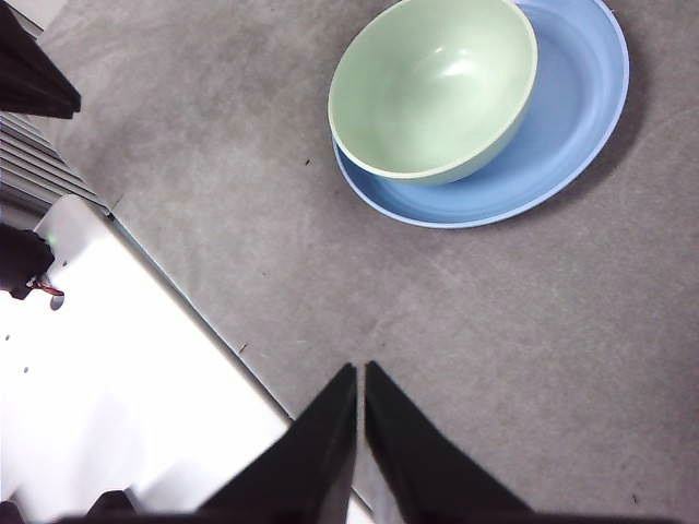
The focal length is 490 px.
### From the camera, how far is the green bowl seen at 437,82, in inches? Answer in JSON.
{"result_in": 14.6}

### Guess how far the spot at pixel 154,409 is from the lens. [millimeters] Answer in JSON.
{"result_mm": 389}

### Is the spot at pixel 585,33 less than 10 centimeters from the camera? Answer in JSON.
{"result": false}

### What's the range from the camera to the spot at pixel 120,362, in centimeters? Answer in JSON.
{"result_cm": 41.7}

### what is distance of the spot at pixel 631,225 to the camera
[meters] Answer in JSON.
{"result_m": 0.291}

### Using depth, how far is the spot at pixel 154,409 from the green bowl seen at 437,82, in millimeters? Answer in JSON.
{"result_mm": 334}

